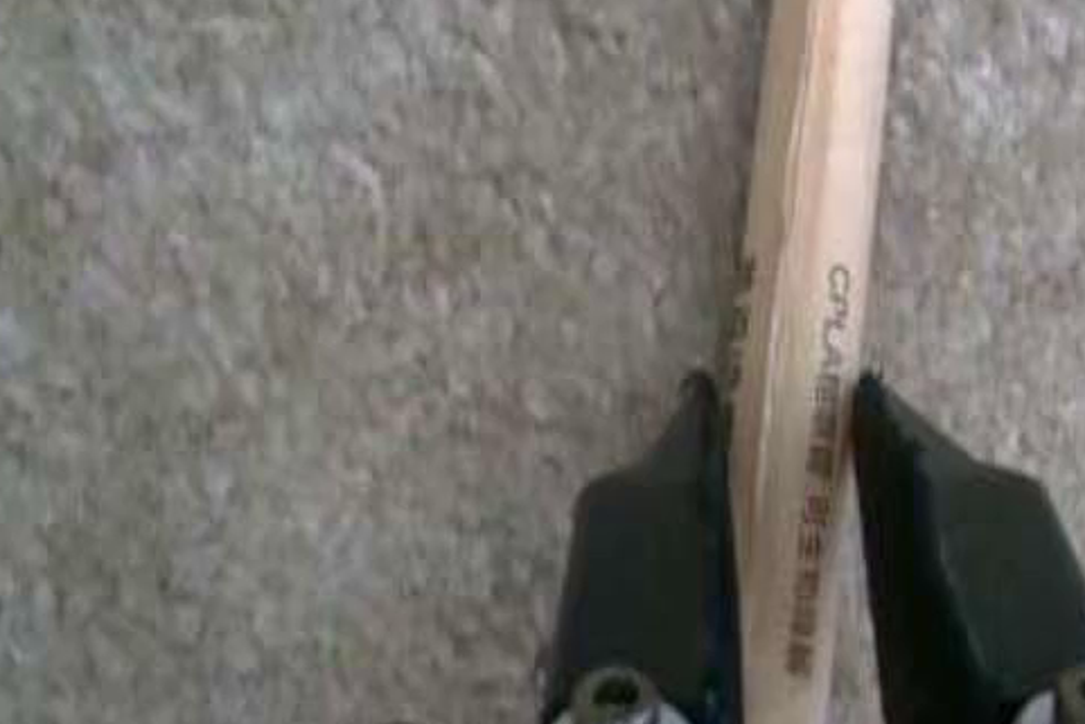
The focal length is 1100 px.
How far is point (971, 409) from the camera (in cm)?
14.3
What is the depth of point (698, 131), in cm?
13.5
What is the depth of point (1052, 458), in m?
0.145
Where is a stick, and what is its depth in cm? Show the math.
Position in the image: (824, 107)
Edge pixels: (731, 409), (848, 420)
Span in the image = √((848 - 731)² + (420 - 409)²) = 118 px
Physical span ≈ 1.3 cm
Depth = focal length × physical span / span in the image = 1100 × 1.3 / 118 = 12.1 cm
